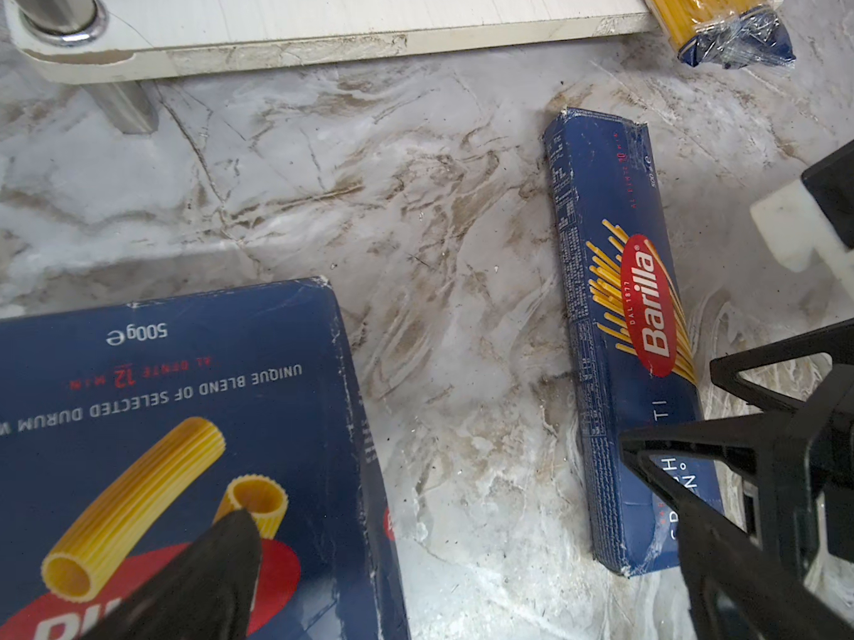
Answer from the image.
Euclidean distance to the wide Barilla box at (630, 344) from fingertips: 17.9cm
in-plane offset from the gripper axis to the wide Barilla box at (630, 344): right 9.3cm, down 5.1cm
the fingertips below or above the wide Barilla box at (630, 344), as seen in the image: below
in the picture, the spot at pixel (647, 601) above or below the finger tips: below
